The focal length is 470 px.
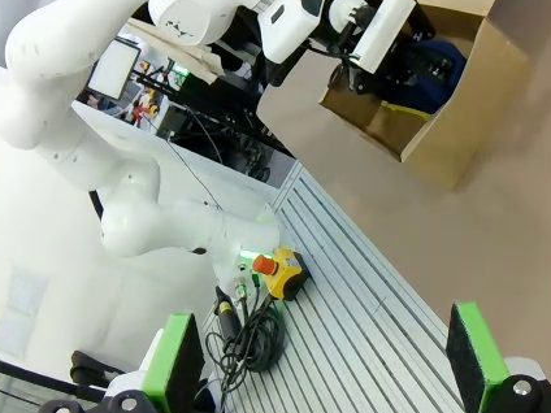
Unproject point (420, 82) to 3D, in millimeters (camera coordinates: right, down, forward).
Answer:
(154, -133, 474)

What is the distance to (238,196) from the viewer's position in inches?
88.55

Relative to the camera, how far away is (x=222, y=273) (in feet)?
3.48

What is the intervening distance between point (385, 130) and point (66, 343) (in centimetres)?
229.7

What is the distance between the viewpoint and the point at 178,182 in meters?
2.07

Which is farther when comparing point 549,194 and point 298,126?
point 298,126

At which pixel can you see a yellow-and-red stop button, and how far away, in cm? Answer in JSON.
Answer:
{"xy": [278, 270], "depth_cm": 94.3}

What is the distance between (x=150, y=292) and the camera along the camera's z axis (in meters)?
2.35

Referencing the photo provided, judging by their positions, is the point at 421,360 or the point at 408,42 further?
the point at 421,360

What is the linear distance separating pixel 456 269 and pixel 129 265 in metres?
2.02

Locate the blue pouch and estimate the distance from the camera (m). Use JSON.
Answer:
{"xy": [455, 61], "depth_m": 0.447}

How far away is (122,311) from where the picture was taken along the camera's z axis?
2351mm

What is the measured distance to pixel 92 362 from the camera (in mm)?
2313

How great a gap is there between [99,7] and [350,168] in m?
0.43

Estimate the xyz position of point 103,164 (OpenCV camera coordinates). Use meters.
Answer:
(-0.339, -0.080, 0.882)

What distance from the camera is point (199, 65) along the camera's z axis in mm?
2013

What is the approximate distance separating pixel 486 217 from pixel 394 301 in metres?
0.30

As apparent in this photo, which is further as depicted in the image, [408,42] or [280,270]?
[280,270]

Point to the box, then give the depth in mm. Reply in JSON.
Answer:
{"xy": [473, 109], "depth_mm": 465}

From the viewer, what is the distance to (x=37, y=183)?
75.69 inches
